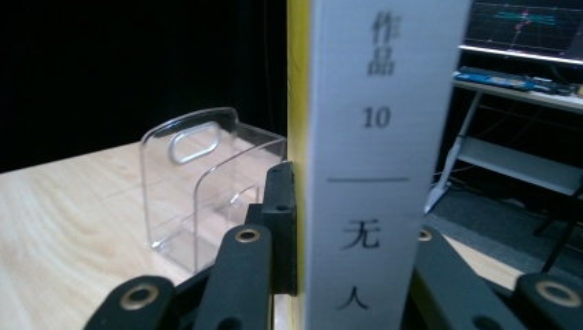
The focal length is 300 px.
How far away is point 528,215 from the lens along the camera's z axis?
1.728 metres

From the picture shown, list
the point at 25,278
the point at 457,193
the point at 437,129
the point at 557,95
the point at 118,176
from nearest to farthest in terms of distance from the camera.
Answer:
the point at 437,129 < the point at 25,278 < the point at 118,176 < the point at 557,95 < the point at 457,193

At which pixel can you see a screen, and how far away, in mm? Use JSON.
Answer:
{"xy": [523, 26], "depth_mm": 1391}

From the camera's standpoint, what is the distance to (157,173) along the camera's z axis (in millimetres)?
323

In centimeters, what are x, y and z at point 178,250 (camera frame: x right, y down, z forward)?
(-13.3, 10.2, 35.1)

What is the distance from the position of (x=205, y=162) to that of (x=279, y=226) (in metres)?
0.323

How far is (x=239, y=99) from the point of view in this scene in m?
1.593

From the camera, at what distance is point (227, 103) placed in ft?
5.265

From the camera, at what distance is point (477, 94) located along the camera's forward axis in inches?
61.90

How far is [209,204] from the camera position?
0.295 m

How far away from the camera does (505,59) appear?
1.478 metres

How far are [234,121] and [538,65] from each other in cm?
165.5

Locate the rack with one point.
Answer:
(200, 191)

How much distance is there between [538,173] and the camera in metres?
1.528

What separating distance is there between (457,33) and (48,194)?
0.528 metres

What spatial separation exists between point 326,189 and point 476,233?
5.891ft

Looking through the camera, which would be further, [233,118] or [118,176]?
[118,176]

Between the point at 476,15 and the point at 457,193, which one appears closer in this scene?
the point at 476,15

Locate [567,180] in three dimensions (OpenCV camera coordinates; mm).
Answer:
(1360, 79, 1462)
